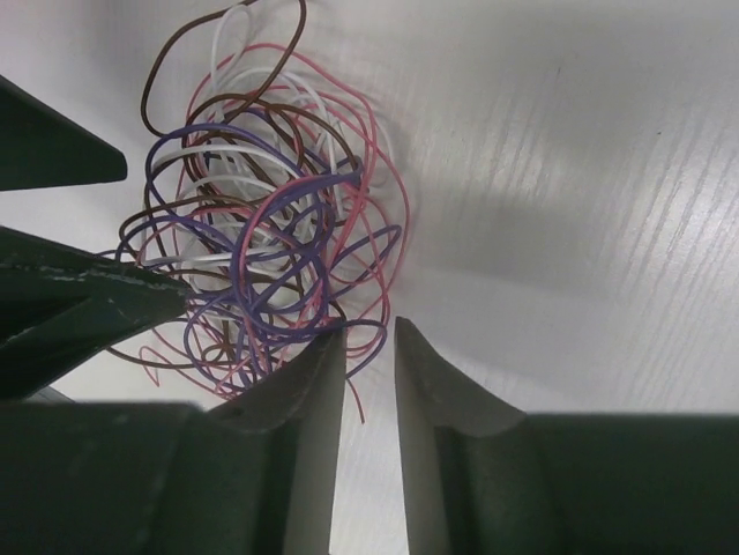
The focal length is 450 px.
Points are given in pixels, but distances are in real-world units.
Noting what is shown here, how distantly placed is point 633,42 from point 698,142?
3.7 cm

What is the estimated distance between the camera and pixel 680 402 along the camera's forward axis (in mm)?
154

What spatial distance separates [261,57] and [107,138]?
0.329 ft

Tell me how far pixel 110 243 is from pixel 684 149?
0.26m

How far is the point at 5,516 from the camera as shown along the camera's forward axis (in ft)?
0.10

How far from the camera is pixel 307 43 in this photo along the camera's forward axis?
178 millimetres

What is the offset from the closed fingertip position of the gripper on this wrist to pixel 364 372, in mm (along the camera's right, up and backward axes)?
(-3, -25, -49)

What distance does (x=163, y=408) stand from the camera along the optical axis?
35 mm

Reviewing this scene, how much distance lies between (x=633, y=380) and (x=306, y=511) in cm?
13.6

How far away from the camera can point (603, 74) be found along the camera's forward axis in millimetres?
145

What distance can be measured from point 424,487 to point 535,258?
11.6 cm

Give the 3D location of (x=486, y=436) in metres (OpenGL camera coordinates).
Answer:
(0.010, -0.015, -0.041)

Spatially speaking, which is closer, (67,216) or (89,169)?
(89,169)

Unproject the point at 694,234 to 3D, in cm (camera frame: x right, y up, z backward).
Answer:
(10.3, 1.3, -14.4)

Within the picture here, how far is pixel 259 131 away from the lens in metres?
0.18

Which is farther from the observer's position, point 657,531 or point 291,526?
point 291,526

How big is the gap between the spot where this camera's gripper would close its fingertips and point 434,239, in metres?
0.05

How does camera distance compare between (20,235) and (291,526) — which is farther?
(20,235)

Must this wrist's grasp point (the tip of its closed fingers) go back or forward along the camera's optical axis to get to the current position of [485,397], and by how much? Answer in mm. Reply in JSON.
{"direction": "back", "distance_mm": 64}

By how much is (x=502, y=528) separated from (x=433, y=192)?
143mm

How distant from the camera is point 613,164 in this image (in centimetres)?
14.8

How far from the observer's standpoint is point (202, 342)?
0.23 m

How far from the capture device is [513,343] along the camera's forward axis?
17.1 centimetres

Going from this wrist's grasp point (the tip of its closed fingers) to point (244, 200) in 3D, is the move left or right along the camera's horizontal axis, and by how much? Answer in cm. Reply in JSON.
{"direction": "left", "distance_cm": 5.0}

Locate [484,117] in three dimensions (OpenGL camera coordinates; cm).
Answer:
(3.9, 5.6, -15.9)

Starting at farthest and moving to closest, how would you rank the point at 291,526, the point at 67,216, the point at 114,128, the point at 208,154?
the point at 67,216 > the point at 114,128 > the point at 208,154 > the point at 291,526

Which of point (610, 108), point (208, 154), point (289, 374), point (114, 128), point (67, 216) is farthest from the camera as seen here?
point (67, 216)
